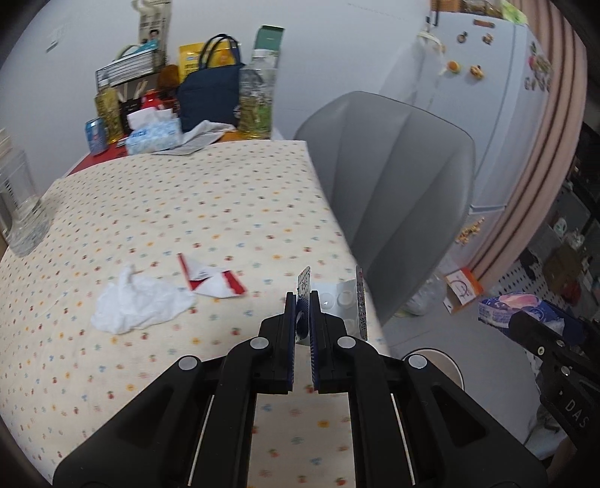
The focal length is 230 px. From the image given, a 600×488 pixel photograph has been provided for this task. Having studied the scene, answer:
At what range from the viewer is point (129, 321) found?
0.159 m

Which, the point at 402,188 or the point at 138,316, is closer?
the point at 138,316

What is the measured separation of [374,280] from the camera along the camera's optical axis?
0.582 m

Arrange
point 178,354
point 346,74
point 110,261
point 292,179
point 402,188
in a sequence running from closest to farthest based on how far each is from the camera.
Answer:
point 178,354 < point 110,261 < point 292,179 < point 402,188 < point 346,74

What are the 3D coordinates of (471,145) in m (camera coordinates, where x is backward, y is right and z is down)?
(-0.362, 0.368, -0.202)

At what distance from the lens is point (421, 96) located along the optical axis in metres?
0.824

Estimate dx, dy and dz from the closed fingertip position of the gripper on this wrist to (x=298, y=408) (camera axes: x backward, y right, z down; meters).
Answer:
(-0.013, -0.001, 0.094)

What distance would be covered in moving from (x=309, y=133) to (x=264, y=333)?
0.575 metres

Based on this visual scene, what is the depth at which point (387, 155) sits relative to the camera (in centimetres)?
51.8

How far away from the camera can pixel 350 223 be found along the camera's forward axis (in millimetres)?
631

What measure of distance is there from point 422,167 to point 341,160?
0.216m

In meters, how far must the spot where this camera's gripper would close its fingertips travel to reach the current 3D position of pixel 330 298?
0.022

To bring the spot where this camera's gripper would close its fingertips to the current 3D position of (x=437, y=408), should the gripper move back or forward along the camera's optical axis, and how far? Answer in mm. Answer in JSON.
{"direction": "back", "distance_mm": 89}

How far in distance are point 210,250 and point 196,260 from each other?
0.84 inches

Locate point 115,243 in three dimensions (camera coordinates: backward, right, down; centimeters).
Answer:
(-23.6, -24.7, 0.4)

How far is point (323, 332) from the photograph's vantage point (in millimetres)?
84

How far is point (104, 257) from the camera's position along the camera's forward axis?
0.217 metres

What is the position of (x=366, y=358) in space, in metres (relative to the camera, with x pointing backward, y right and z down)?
(-0.066, 0.022, 0.038)

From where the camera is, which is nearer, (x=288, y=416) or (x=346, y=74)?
(x=288, y=416)

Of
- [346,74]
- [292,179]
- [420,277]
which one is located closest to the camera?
[292,179]

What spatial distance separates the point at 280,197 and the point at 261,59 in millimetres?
365

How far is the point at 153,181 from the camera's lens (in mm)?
353

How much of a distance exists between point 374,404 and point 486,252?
58.90 inches

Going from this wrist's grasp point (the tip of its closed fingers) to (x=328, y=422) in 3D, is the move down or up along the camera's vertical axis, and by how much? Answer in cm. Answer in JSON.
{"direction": "down", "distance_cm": 10.5}

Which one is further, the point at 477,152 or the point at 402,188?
the point at 477,152

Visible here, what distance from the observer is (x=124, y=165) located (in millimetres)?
388

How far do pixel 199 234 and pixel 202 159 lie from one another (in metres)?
0.231
